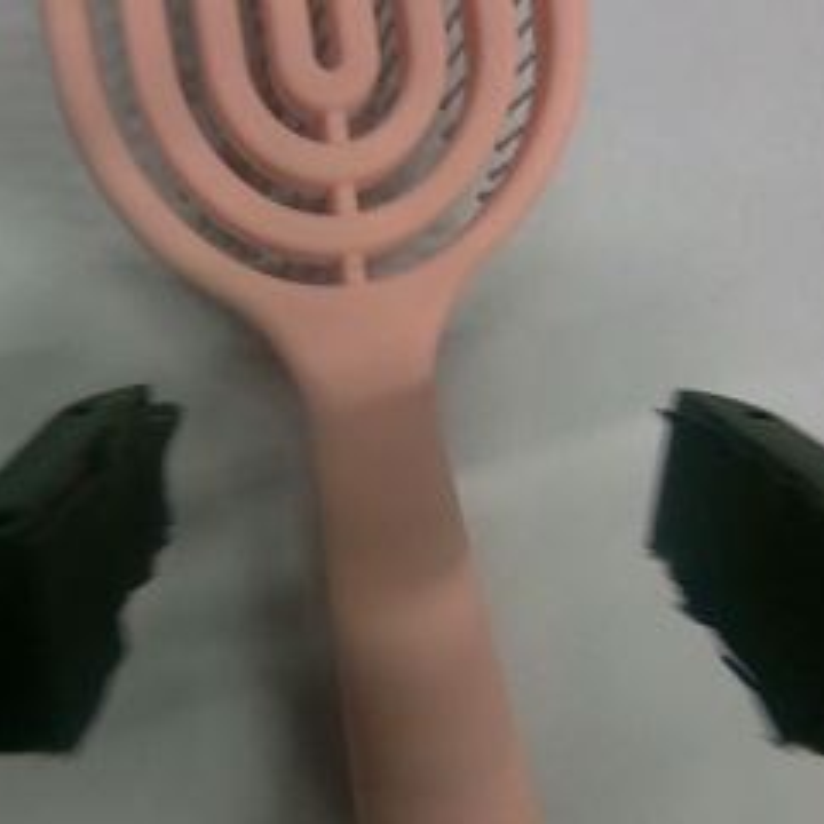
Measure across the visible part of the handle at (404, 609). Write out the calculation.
Real span ≈ 2.0 cm
Opposite edges: (336, 618), (482, 599)
Span in the image = √((482 - 336)² + (618 - 599)²) = 147 px
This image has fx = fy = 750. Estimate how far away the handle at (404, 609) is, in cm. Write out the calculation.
Depth = focal length × real span / span in the image = 750 × 2.0 / 147 = 10.2 cm
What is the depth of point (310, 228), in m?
0.10
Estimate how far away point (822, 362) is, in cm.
14.9
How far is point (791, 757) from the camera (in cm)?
15.0
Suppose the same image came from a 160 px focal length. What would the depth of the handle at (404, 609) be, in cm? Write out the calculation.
Depth = focal length × real span / span in the image = 160 × 2.0 / 147 = 2.2 cm
